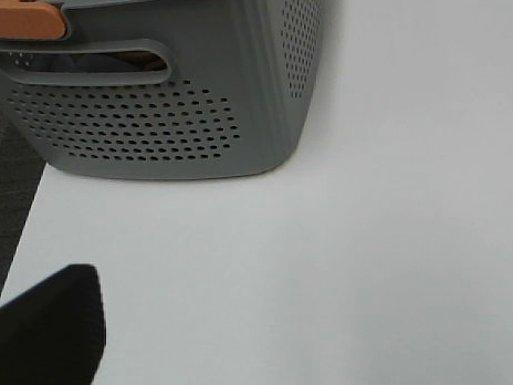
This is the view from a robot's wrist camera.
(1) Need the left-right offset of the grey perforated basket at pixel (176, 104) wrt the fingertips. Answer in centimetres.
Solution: 9.6 cm left
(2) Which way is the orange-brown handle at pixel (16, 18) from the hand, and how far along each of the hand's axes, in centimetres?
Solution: 17.3 cm left, 3.4 cm up, 23.0 cm forward
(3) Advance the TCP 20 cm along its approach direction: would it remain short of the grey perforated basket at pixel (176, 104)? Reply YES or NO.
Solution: YES
